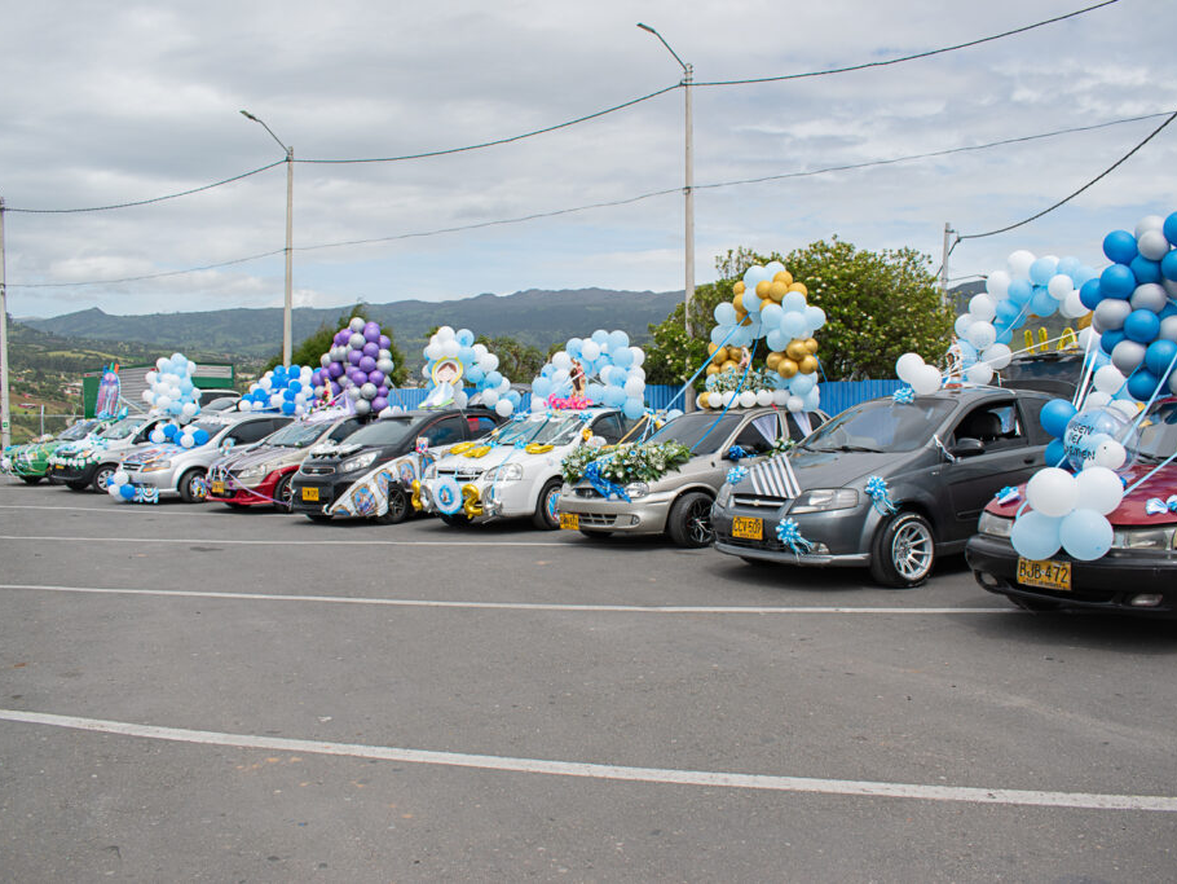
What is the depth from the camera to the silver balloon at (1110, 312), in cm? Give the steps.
Opposite edges: (1093, 312), (1131, 312)
Real span across the line of sight: about 29.7 cm
Span in the image = 1131 - 1093 = 38 px
Focal length: about 990 px
Distance = focal length * real span / span in the image = 990 * 29.7 / 38 = 773.8 cm
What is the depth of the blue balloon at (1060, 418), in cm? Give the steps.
Opposite edges: (1067, 400), (1048, 433)
Real span across the line of sight: about 30.7 cm
Span in the image = sqrt((1067 - 1048)^2 + (433 - 400)^2) = 38 px
Distance = focal length * real span / span in the image = 990 * 30.7 / 38 = 799.8 cm
